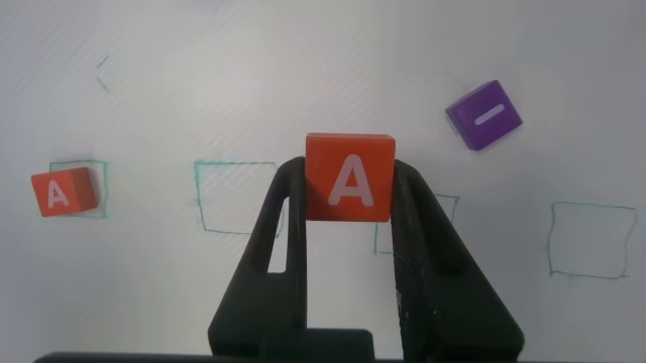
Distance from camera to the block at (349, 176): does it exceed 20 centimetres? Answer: No.
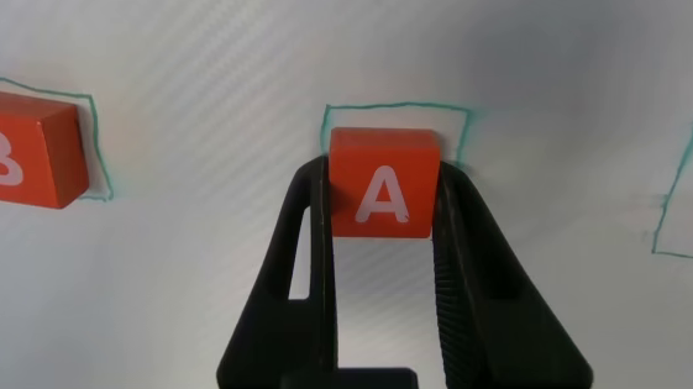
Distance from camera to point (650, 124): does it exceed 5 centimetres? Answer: Yes.
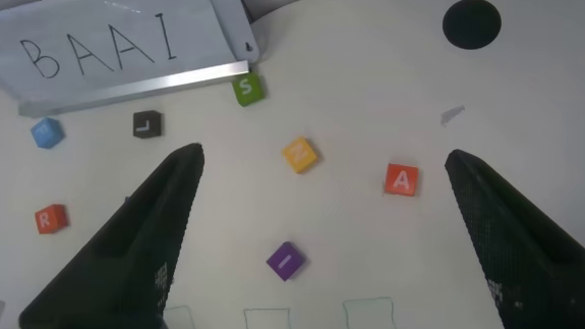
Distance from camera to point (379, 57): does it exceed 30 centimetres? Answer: Yes.
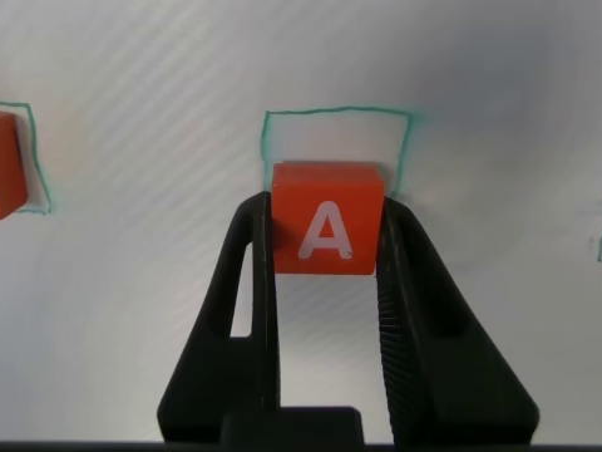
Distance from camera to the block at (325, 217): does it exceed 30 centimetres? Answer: No.
